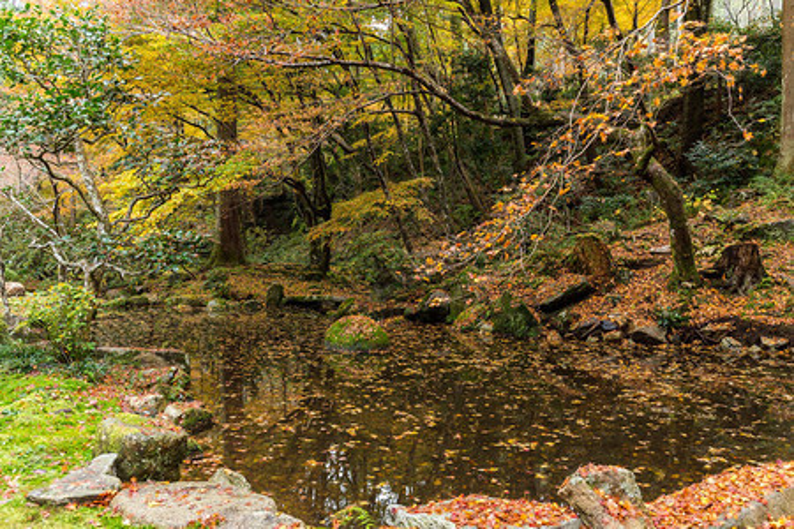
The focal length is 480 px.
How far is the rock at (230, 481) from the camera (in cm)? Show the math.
Edges: (212, 474), (251, 487)
Physical size ≈ 36.2 cm
Size in pixels = √((251 - 212)² + (487 - 474)²) = 41 px
Depth = focal length × physical size / size in pixels = 480 × 36.2 / 41 = 423.8 cm
